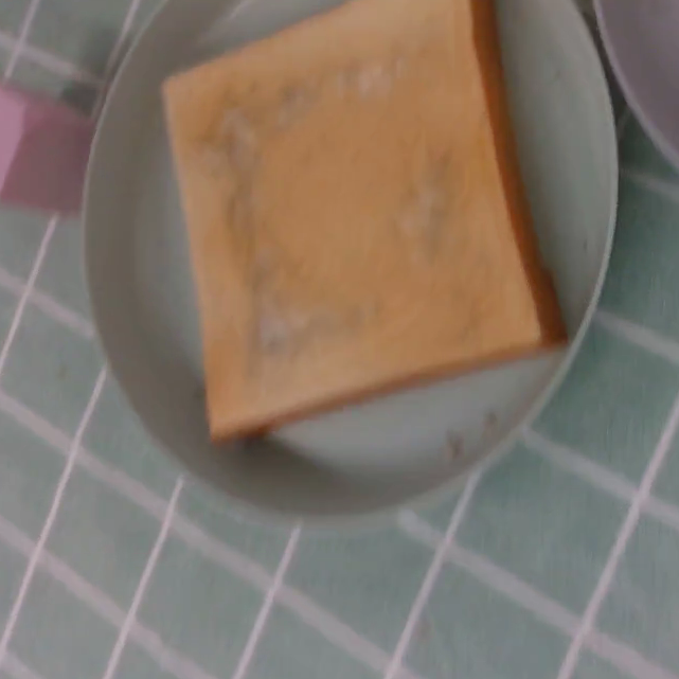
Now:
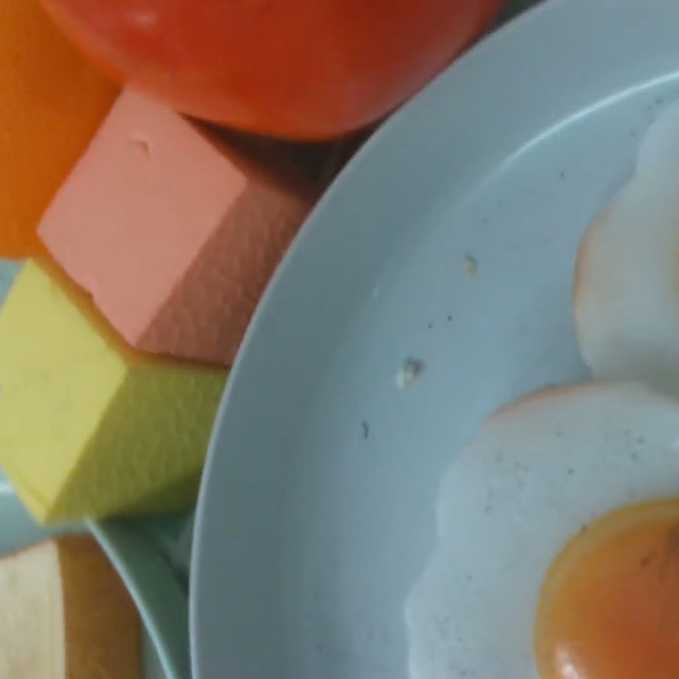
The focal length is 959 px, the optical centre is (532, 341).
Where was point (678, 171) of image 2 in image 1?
out of view
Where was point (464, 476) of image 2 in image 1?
out of view
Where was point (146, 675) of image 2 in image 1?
[509, 55]
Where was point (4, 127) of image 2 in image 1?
out of view
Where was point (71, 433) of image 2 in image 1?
out of view
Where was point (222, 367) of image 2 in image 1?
out of view
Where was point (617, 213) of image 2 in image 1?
out of view
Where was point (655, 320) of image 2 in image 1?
out of view
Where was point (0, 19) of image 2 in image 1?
out of view
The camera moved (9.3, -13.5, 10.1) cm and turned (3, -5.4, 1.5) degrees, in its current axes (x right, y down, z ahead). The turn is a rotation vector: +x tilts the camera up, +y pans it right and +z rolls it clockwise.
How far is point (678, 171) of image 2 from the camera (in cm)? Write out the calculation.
Same point in image 1: out of view, so can't triangulate
Depth by eye ~ 14.6 cm
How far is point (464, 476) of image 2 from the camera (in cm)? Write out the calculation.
Same point in image 1: out of view, so can't triangulate
Depth by eye ~ 13.3 cm
